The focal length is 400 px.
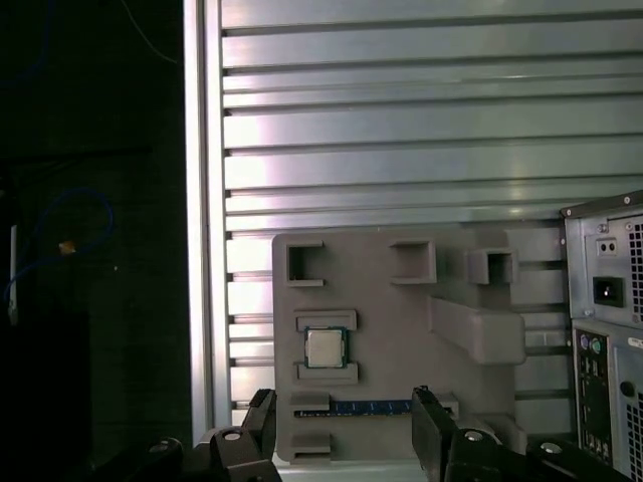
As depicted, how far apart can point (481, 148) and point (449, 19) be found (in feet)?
0.43

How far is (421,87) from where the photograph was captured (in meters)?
0.38

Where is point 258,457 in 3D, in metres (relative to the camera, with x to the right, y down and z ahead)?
(-0.015, 0.050, 0.092)

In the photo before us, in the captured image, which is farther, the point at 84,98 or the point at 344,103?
the point at 84,98

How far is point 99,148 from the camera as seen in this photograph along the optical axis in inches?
49.57

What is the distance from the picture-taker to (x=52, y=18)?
128.2 centimetres

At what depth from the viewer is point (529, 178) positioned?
376 millimetres

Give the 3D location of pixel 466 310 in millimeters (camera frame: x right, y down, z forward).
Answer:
(93, 42, 255)

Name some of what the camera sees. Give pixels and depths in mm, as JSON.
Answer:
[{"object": "cpu", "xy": [327, 347], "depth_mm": 352}, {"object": "tray", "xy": [402, 302], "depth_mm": 366}, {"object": "desk", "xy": [402, 100], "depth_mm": 382}]

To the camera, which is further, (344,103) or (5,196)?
(5,196)

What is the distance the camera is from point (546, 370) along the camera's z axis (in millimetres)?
367

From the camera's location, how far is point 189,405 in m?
1.23

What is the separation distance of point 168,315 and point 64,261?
37.5cm

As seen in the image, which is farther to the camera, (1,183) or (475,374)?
(1,183)

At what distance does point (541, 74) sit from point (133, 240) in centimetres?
119.7

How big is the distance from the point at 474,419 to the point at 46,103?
1.50 metres

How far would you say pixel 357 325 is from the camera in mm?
366

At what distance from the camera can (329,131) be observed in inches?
15.06
